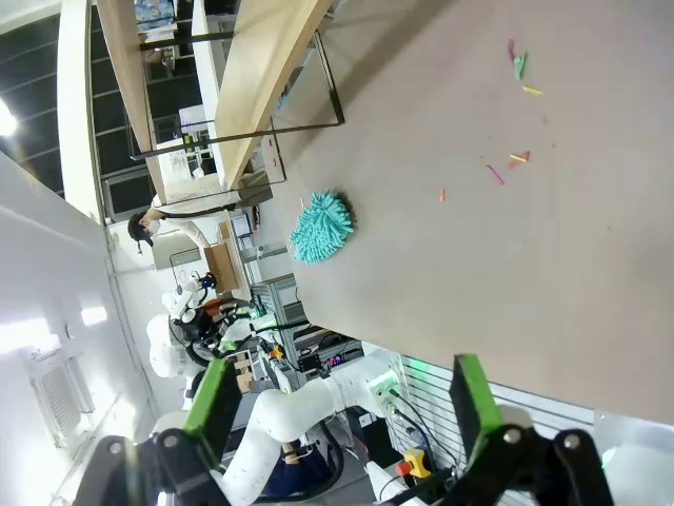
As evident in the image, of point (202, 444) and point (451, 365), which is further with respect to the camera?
point (451, 365)

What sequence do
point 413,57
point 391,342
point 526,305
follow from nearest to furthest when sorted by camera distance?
1. point 526,305
2. point 413,57
3. point 391,342

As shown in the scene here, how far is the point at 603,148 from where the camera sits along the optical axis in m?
0.25

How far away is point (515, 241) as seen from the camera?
1.212 ft

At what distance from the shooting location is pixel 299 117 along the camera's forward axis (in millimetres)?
813

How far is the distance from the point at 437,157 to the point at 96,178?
15.693ft

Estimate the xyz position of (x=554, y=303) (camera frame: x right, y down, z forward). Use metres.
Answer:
(0.217, 0.043, 0.339)

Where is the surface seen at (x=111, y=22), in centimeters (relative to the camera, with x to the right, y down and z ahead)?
(-17.2, -18.0, 21.2)

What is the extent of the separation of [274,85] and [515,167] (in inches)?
11.54

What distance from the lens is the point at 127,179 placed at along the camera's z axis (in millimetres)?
4248

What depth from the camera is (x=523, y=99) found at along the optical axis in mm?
306

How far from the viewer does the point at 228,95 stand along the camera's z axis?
28.27 inches

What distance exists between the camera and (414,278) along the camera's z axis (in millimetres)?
573

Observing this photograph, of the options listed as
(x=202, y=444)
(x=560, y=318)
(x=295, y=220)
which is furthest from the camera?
(x=295, y=220)

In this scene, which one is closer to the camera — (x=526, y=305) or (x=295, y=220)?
(x=526, y=305)

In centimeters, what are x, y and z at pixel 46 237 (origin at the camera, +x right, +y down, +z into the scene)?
(-273.2, -21.0, 283.9)

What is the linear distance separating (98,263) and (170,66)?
8.687 feet

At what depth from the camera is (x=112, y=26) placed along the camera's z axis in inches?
8.54

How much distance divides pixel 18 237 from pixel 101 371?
1.68 metres

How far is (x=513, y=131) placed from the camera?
1.085ft

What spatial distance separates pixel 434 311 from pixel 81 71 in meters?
4.96

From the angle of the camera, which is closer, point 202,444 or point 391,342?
point 202,444

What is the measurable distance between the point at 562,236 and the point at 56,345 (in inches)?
142.84
